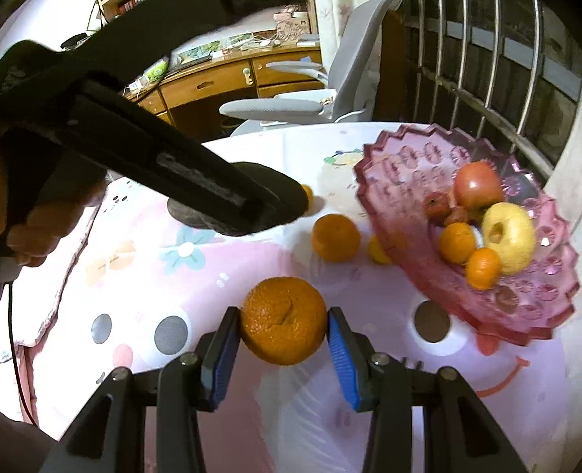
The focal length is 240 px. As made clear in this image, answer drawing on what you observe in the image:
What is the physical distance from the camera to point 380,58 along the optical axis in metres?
0.657

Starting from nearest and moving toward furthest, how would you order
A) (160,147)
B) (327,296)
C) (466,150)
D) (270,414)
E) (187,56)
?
(160,147) < (270,414) < (327,296) < (466,150) < (187,56)

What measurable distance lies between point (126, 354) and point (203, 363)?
0.205 m

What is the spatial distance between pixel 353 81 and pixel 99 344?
0.687 meters

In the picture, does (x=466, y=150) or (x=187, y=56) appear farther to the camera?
(x=187, y=56)

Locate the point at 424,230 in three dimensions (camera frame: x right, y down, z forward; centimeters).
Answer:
(14.5, -0.9, 23.4)

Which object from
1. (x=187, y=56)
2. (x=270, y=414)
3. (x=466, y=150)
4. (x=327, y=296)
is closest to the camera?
(x=270, y=414)

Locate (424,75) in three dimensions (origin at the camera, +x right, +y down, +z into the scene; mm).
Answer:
(435, -528, 560)

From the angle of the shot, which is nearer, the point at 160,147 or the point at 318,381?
the point at 160,147

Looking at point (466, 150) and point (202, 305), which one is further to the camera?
point (466, 150)

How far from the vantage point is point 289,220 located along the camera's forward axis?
0.568ft

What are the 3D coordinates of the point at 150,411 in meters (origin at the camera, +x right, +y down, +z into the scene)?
(-0.128, 0.159, 0.148)

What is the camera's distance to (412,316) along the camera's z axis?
0.185 metres

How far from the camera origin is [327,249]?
0.696 ft

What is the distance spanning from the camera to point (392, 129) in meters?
0.388

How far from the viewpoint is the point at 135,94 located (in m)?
0.928

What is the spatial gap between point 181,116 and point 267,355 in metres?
1.368

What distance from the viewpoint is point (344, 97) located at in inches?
20.31

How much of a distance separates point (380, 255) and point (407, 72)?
85.1 cm

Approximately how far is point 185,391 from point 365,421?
15.4 cm

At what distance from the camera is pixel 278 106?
0.472 metres

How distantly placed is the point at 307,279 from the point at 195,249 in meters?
0.135

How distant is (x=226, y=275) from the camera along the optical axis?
0.774ft
